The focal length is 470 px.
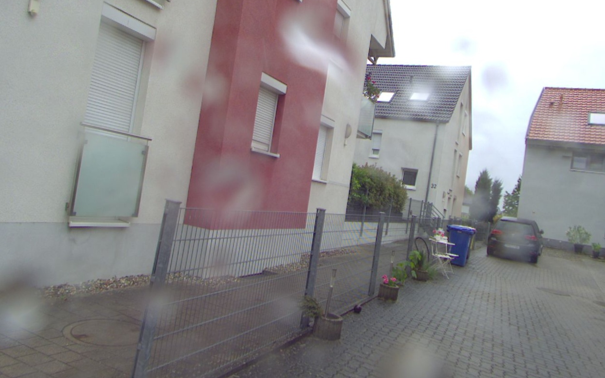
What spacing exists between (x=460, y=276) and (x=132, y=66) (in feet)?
28.5

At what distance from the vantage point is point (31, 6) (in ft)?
15.6

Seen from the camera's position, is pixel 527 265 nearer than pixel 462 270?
No

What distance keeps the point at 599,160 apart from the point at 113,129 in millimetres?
30197

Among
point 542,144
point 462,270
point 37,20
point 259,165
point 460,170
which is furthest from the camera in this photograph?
point 460,170

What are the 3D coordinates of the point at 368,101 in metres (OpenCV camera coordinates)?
(1.96, -2.52, 14.14)

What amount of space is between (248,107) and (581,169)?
980 inches

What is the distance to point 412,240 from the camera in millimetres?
9692

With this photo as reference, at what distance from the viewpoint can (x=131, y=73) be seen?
20.5 feet

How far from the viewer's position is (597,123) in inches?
1235

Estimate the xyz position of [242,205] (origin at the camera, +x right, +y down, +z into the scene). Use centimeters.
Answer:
(-99, 25, 777)

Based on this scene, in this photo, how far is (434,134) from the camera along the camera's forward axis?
82.3ft

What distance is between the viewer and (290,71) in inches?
340

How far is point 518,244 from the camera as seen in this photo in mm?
16990

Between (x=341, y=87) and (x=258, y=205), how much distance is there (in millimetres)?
5021

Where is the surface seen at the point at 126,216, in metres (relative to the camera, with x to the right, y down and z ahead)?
(-2.33, 0.35, 6.28)

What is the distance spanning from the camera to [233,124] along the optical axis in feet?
23.8

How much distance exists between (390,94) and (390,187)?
12219 millimetres

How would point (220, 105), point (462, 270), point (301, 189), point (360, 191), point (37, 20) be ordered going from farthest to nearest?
1. point (360, 191)
2. point (462, 270)
3. point (301, 189)
4. point (220, 105)
5. point (37, 20)

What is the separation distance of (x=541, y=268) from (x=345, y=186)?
833 cm

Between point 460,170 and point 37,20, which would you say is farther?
point 460,170

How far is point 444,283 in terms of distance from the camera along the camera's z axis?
981 centimetres

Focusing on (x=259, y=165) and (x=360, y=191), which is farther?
(x=360, y=191)
